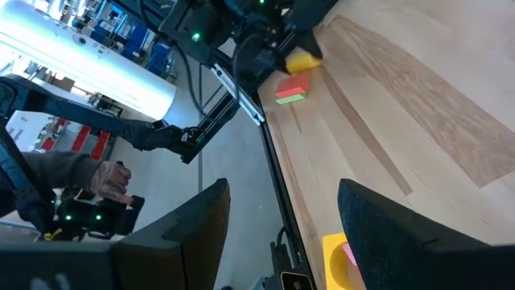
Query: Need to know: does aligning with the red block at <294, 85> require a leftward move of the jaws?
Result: no
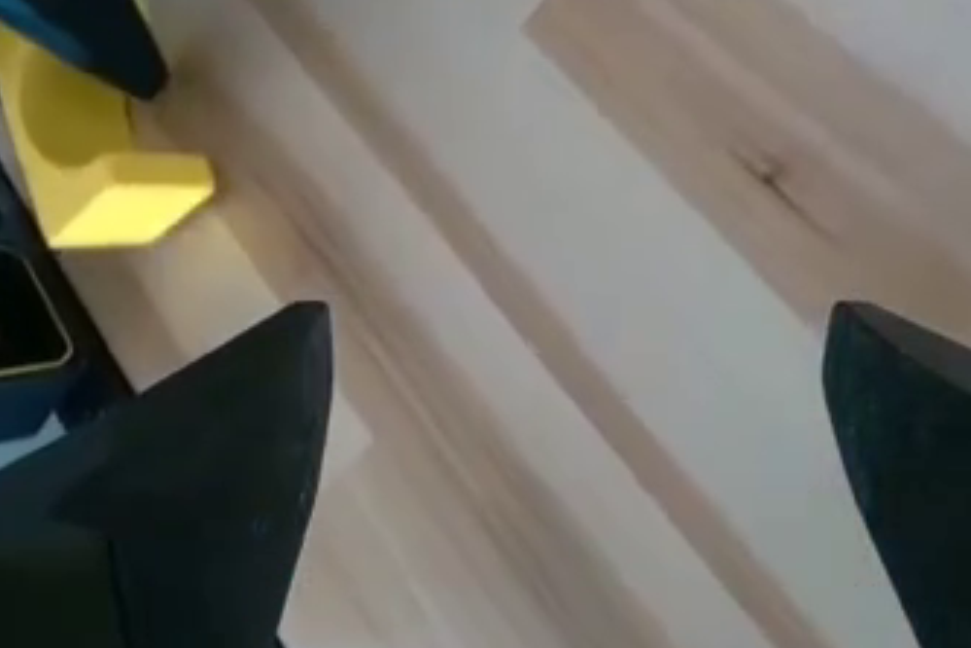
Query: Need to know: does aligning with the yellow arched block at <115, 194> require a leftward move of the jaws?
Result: yes
